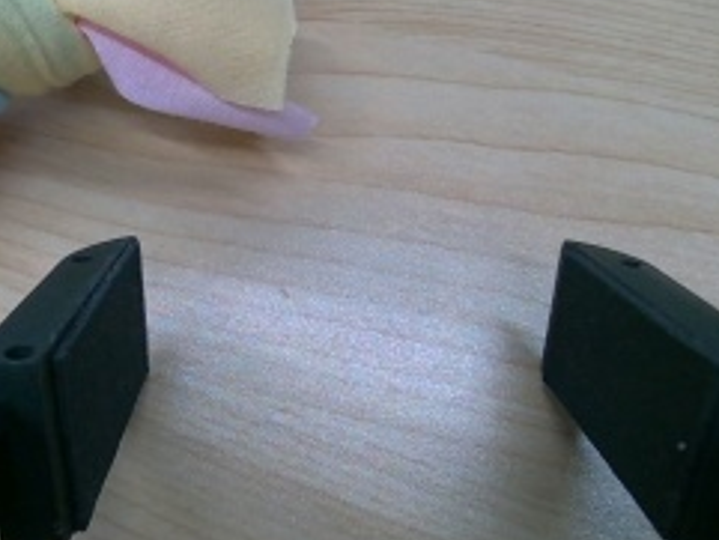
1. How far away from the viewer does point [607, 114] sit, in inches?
5.3
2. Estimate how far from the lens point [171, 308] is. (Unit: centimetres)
10.8
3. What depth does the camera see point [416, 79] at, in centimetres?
13.7
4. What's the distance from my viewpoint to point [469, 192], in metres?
0.124
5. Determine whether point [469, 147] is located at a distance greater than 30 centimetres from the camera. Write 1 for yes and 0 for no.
0
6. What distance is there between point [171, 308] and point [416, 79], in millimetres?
70
